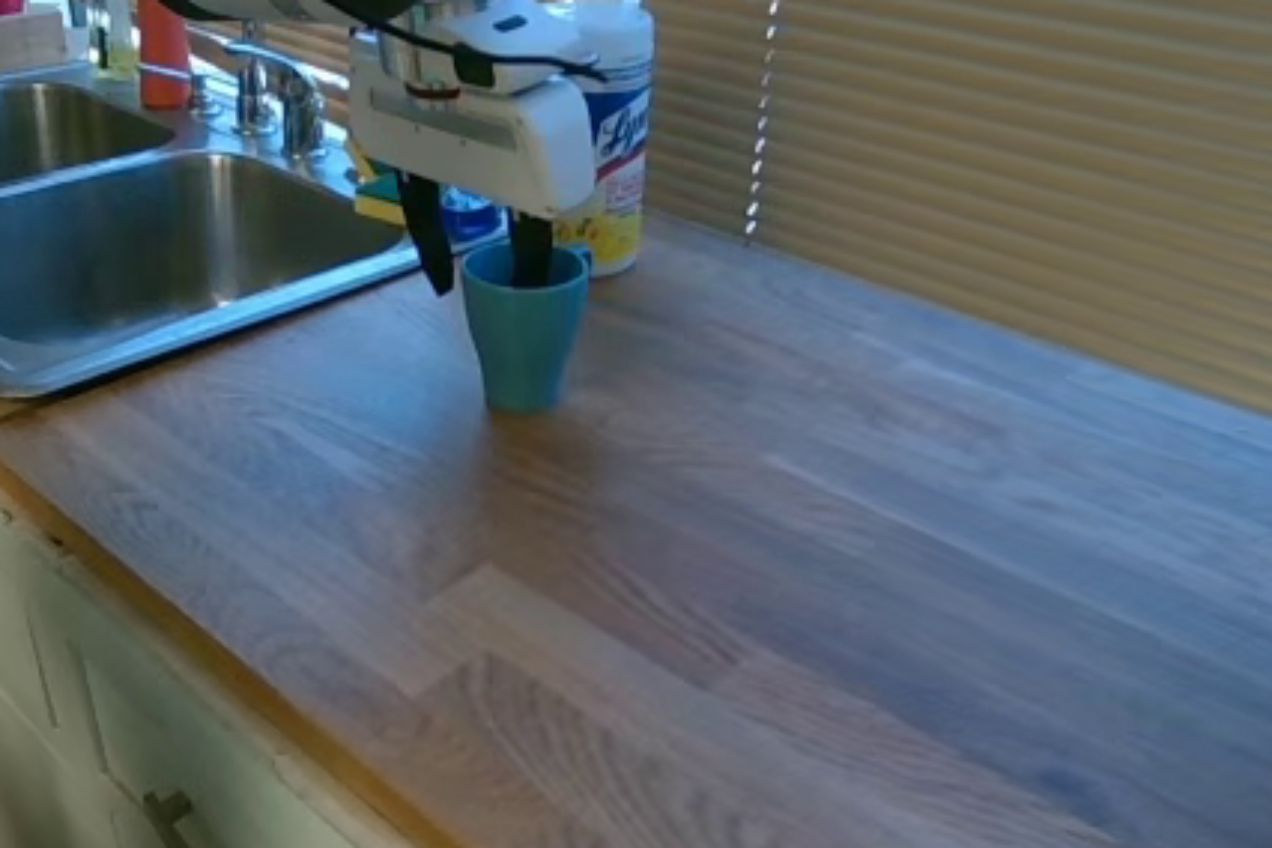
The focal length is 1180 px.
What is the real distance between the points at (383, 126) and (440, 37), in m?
0.12
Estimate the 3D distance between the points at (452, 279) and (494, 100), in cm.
19.3
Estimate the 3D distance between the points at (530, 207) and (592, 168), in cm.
4.4
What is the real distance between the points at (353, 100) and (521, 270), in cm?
16.7
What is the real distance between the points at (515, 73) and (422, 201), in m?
0.17
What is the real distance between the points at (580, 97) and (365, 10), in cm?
14.4
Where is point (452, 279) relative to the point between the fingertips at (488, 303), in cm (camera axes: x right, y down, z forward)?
-2.6, -2.0, 2.4
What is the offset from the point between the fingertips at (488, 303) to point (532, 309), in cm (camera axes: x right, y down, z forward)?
3.0, 0.9, -4.1
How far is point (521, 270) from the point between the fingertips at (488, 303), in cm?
7.0
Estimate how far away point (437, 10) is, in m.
0.66
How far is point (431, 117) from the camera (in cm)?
74.1
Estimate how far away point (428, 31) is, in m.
0.67
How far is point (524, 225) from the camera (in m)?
0.73
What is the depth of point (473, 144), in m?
0.72
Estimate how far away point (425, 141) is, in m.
0.75
